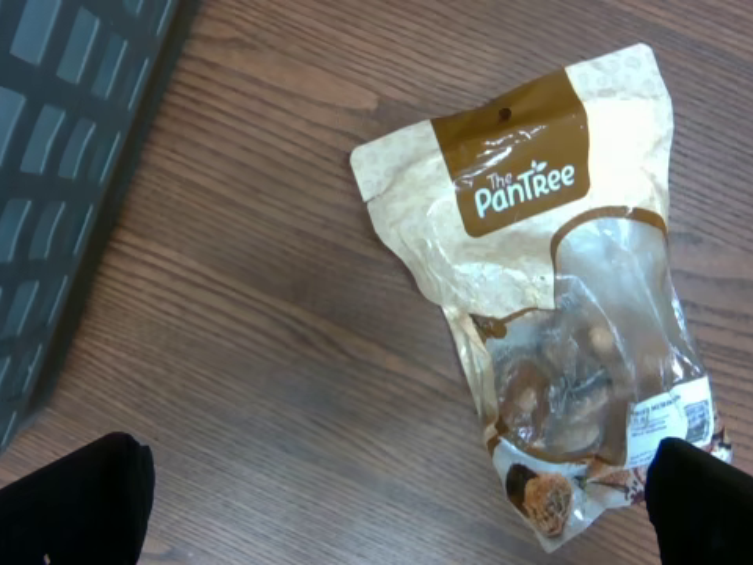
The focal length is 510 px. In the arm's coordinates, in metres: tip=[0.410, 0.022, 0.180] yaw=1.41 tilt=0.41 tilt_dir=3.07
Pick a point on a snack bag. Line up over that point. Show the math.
Snack bag: at (513, 189)
Spot straight below the gripper: (400, 330)
Error right in the image ≈ 0.054 m
Error up in the image ≈ 0.074 m
Image right, in the arm's axes = (cos(yaw), sin(yaw)) = (cos(1.41), sin(1.41)) = (0.160, 0.987)
Image up, in the arm's axes = (-sin(yaw), cos(yaw)) = (-0.987, 0.160)
Move = error right × image right + error up × image up = 0.054 × (0.160, 0.987) + 0.074 × (-0.987, 0.160) = (-0.064, 0.065) m
Target = tip + move = (0.410, 0.022) + (-0.064, 0.065) = (0.346, 0.087) m
Distance to move = √((-0.064)² + 0.065²) = 0.091 m
Lined up already (within 0.02 m)? 0.091 ≥ 0.02, so no
